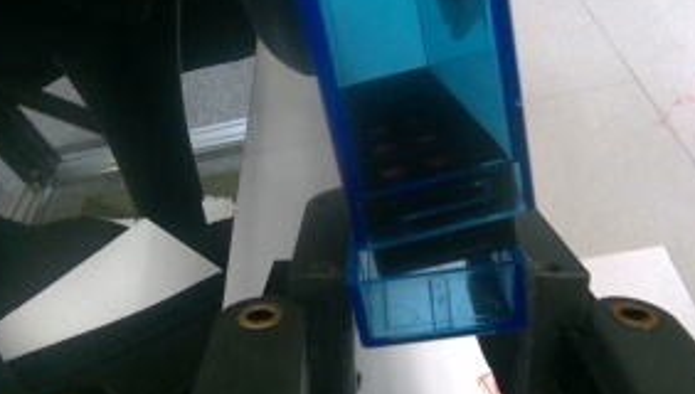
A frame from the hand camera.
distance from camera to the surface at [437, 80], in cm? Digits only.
8.2
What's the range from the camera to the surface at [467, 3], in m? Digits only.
0.074
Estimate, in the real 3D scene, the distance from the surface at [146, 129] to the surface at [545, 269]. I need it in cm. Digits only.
39.5
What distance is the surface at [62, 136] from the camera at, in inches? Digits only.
55.3
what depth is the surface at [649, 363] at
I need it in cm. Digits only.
6.1
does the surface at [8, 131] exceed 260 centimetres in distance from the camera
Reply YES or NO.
NO
